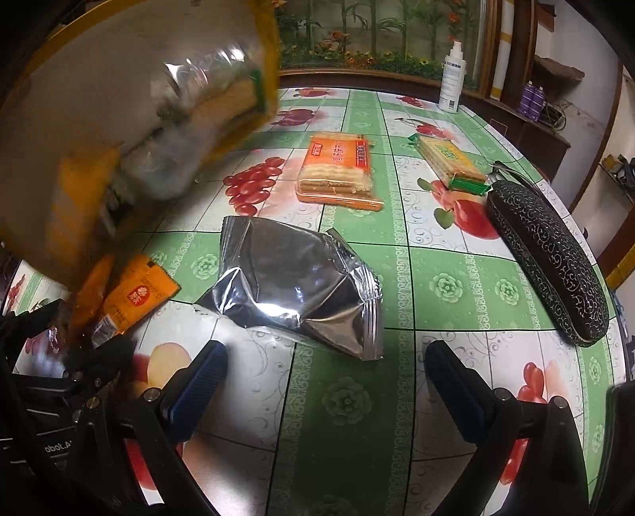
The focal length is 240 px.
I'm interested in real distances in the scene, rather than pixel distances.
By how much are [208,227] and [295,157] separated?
11.9 cm

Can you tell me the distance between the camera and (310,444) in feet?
0.292

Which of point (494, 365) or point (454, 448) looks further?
point (494, 365)

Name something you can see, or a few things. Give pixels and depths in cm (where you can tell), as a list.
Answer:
- green-ended cracker pack (453, 167): 18.6 cm
- silver foil bag (302, 286): 11.3 cm
- orange biscuit pack (337, 171): 17.1 cm
- black patterned case (548, 254)
- white spray bottle (453, 83): 33.1 cm

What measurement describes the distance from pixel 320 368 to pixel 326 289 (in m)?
0.038

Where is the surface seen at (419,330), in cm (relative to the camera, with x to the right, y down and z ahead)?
(5.1, 3.0, 12.1)

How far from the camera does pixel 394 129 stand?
28.5 cm

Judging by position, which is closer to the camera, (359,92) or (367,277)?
(367,277)

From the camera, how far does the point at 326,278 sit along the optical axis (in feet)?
0.375

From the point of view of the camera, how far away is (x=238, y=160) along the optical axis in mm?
233

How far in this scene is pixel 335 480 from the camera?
0.078m

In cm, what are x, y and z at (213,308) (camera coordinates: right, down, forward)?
(-5.5, 1.8, 11.3)

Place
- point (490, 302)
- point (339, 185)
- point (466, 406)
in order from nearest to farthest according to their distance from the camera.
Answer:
point (466, 406) < point (490, 302) < point (339, 185)

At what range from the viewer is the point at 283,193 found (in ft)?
0.628

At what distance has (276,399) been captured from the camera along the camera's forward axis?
0.332 ft

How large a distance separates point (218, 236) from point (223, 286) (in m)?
0.066

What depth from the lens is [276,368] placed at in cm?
11.1

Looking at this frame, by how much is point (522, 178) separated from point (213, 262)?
0.972 feet
